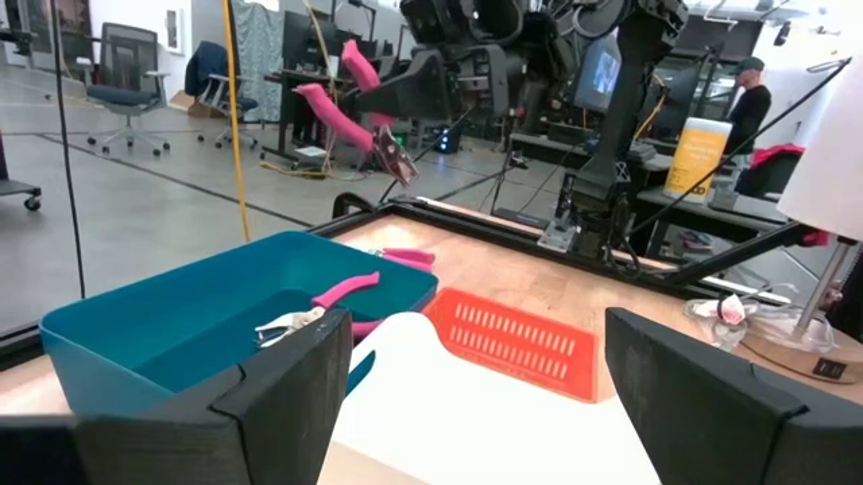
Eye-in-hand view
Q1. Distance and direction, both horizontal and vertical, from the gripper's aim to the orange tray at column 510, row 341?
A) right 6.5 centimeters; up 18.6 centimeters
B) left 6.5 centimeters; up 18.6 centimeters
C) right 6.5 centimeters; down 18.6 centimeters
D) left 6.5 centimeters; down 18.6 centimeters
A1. C

